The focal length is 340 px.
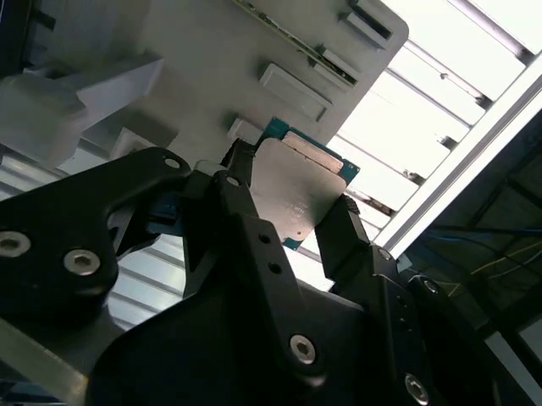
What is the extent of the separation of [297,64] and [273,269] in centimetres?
20.4

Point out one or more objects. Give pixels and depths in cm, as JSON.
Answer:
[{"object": "grey fixture tray", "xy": [211, 59], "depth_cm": 24.7}, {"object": "cpu", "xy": [301, 191], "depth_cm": 14.9}]

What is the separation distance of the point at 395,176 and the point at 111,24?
0.256m

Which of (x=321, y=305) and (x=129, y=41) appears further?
(x=129, y=41)

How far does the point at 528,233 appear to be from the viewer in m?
1.238

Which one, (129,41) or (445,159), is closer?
(129,41)

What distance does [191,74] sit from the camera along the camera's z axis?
0.828 feet

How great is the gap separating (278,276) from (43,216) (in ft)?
0.169

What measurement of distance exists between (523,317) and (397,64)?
125.4 centimetres

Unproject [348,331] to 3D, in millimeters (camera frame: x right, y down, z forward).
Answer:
(20, 33, 83)

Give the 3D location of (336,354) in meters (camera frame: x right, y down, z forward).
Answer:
(0.015, 0.034, 0.074)

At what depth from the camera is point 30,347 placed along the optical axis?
0.054m

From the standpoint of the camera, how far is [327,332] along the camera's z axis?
79 millimetres

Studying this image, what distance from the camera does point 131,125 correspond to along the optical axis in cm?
27.2

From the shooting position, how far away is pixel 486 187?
1177mm

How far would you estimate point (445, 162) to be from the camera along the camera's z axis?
291mm

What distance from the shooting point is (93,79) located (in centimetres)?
16.1

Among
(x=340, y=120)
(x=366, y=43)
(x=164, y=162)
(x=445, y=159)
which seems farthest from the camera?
(x=445, y=159)
